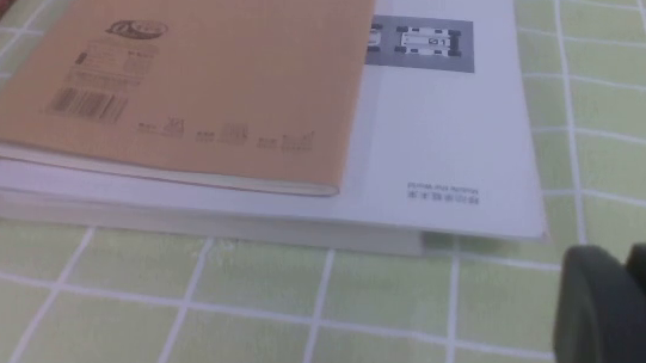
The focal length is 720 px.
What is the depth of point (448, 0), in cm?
37.7
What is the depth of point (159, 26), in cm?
33.8
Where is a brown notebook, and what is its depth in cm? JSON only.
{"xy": [204, 59], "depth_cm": 32.2}
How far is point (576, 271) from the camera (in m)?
0.109
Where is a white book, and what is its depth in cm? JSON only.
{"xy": [441, 160], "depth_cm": 28.9}
